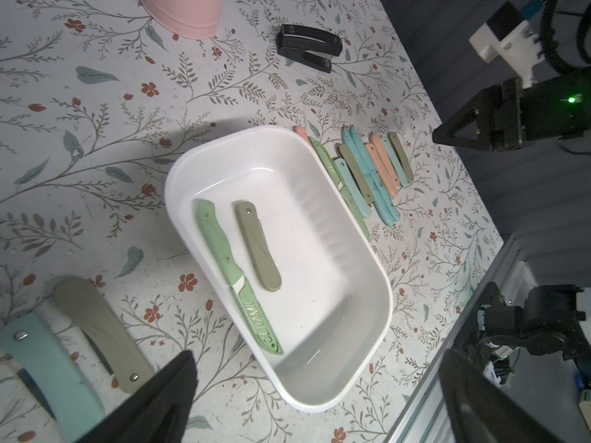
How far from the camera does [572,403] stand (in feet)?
1.706

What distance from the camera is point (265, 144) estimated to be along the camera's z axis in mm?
284

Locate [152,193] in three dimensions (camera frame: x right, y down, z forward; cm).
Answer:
(-14.1, -2.6, 26.0)

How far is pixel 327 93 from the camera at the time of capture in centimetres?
42.4

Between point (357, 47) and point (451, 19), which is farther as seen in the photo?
point (451, 19)

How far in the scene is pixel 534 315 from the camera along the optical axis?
352 millimetres

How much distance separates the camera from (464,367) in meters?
0.077

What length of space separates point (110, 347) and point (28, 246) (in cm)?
9.7

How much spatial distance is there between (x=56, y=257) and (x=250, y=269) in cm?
15.8

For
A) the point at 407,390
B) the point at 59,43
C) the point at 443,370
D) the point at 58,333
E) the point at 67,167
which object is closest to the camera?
the point at 443,370

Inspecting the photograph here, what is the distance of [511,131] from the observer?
25.0 cm

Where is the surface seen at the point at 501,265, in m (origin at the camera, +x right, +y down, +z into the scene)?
(0.482, 0.096, 0.540)

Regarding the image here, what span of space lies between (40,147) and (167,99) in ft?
0.389

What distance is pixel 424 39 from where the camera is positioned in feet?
2.060

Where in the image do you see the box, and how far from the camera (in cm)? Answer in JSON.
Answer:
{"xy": [327, 268], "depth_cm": 32.6}

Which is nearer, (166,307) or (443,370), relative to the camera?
(443,370)

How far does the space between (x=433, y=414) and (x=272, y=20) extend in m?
0.619

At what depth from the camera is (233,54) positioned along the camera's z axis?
35.5 centimetres
